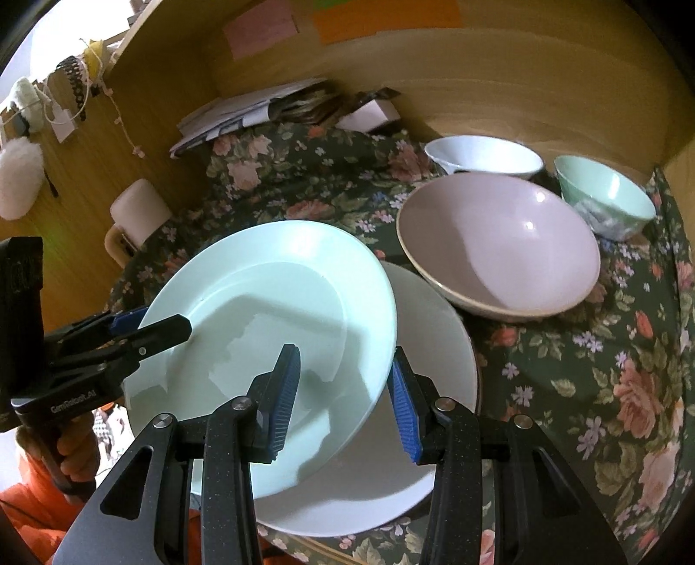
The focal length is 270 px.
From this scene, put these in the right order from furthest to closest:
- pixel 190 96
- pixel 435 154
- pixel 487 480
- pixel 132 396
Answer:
pixel 190 96
pixel 435 154
pixel 132 396
pixel 487 480

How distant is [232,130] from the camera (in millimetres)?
287

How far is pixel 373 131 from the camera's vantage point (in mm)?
308

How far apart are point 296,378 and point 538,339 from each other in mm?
162

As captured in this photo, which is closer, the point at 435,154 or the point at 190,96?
the point at 435,154

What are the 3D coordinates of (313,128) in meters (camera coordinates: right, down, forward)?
(-0.033, -0.197, 0.288)

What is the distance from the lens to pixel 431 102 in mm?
295

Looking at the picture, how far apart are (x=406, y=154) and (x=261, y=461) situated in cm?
34.5

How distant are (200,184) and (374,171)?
32.7cm

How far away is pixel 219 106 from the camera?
1.209 ft

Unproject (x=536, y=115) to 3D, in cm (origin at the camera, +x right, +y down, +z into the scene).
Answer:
(25.8, -22.8, 22.6)

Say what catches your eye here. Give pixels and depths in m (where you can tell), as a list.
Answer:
- pale green plate (269, 287): 0.168 m
- large pink bowl (499, 243): 0.205 m
- small green bowl (604, 195)
- pink mug (135, 213): 0.288 m
- white plate (434, 347): 0.149 m

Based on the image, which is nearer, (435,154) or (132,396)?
(132,396)

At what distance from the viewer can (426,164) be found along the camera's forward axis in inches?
12.52

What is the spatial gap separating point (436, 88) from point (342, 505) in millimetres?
442

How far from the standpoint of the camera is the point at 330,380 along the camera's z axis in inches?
4.93

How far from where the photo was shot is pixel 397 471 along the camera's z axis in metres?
0.116

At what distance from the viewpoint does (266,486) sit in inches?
3.33
